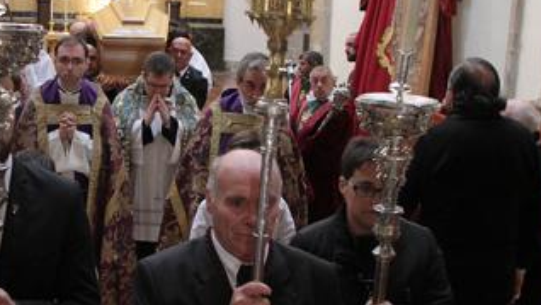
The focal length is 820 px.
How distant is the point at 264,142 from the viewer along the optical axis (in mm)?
1731

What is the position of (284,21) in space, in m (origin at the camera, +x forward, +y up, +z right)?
(2.60, 0.42, 0.05)

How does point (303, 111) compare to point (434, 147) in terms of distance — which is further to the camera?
point (303, 111)

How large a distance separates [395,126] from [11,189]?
0.95 metres

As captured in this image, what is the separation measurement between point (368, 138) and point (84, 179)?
7.70 ft

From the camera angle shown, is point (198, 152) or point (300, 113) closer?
point (198, 152)

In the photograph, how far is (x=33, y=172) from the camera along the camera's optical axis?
6.74ft

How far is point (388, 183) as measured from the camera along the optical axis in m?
1.94

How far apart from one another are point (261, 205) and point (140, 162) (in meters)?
3.22

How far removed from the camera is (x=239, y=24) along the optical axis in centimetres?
1904

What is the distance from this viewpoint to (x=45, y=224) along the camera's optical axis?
2.01 metres

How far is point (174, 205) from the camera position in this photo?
4.51 metres

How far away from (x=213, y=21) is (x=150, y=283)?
17.6 meters

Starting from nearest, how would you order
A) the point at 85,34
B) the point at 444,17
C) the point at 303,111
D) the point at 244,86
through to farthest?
the point at 244,86 → the point at 303,111 → the point at 85,34 → the point at 444,17

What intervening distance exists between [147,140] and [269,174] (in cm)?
307

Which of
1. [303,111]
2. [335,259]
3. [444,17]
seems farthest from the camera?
[444,17]

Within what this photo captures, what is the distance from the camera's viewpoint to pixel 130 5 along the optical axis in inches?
354

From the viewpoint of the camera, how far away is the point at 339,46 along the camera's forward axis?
42.7ft

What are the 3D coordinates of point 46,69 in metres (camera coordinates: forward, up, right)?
(6.57, 0.69, -1.84)

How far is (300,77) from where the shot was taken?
6.41 m

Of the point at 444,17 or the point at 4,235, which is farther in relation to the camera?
the point at 444,17

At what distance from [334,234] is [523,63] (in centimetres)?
834

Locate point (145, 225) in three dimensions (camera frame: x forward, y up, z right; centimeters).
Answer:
(498, -45, -77)
